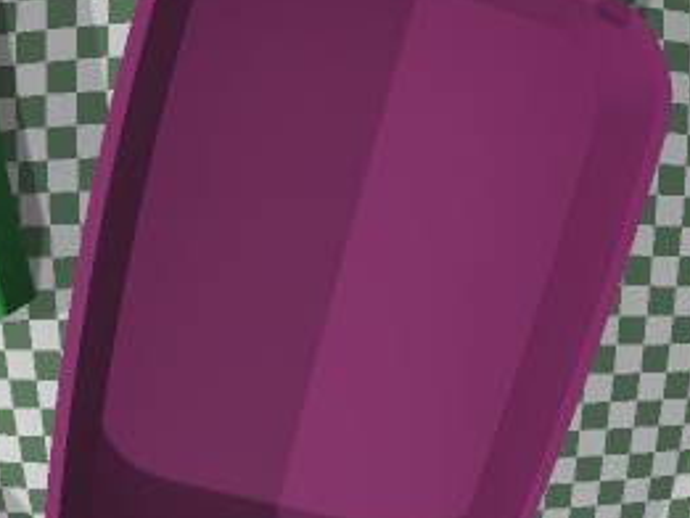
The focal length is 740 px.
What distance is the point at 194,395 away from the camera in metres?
0.224

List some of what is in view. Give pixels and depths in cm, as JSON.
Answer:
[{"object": "tray", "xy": [342, 286], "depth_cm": 22.0}]

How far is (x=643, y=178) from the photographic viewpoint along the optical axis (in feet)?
0.572

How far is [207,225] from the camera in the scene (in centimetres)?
21.5

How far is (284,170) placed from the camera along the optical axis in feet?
0.699

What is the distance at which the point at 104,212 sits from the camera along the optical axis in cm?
17.3

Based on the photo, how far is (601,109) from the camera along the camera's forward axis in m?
0.209

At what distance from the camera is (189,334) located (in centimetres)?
22.1
